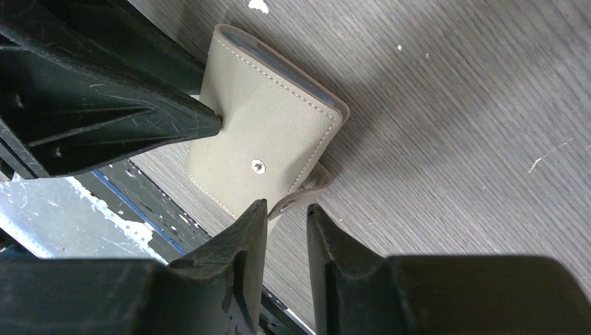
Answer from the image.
<question>Is the grey-olive card holder located at (268, 132) within 4.5 centimeters of the gripper's line of approach? (yes/no)</question>
<answer>yes</answer>
<question>5 centimeters forward along the gripper axis — would that still leave it short of the grey-olive card holder located at (268, 132)? (yes/no)</question>
<answer>no</answer>
